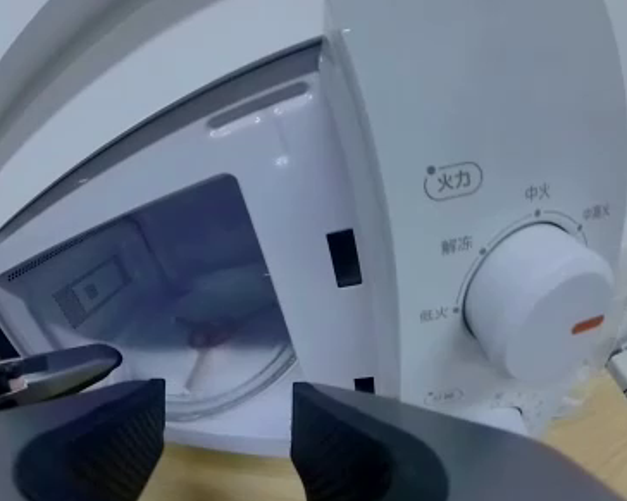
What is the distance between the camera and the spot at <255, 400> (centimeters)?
19.3 centimeters

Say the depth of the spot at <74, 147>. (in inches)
3.2 inches

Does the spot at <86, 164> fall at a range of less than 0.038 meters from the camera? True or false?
False

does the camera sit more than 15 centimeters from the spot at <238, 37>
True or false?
False

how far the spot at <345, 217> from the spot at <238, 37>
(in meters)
0.071 meters

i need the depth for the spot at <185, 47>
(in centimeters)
7.0 centimeters

